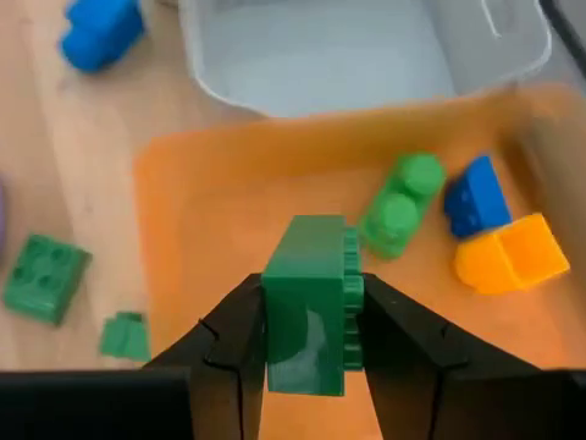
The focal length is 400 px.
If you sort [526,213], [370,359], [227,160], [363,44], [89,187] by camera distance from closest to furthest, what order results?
1. [370,359]
2. [227,160]
3. [89,187]
4. [526,213]
5. [363,44]

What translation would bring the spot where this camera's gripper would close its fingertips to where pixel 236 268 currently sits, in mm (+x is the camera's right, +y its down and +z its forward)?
(-40, 11, 138)

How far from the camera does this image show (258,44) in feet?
0.965

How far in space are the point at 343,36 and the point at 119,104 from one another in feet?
0.575

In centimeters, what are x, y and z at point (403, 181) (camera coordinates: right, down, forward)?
(6.5, -2.3, 23.7)

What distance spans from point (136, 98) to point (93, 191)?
0.073 metres

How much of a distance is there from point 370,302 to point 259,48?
0.841ft

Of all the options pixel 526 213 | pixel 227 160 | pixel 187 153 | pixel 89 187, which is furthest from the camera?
pixel 526 213

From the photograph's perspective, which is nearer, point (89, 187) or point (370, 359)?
point (370, 359)

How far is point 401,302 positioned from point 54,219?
23.7 centimetres

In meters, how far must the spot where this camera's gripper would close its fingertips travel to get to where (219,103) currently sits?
0.120

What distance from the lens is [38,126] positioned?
25.8 cm

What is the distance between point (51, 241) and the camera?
22.3 cm

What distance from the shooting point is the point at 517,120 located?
251mm

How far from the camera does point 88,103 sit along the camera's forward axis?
26.7cm

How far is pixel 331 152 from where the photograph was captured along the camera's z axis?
24.6cm

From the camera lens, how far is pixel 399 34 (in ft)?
1.013

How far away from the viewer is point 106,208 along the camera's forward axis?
248mm

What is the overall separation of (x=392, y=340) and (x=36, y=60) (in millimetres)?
314

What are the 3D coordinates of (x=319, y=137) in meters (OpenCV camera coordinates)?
(0.015, -0.047, 0.226)

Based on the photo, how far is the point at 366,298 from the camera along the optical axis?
0.295ft

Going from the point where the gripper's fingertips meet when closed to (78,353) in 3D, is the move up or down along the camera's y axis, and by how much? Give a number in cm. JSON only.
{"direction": "down", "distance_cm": 6.0}

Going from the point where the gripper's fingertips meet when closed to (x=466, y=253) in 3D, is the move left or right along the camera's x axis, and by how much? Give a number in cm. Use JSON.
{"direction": "right", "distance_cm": 9.9}

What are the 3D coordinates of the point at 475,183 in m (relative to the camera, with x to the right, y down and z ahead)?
(0.109, -0.022, 0.242)

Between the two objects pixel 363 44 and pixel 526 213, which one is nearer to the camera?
pixel 526 213

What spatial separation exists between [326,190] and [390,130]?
57 mm

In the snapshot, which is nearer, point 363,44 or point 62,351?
point 62,351
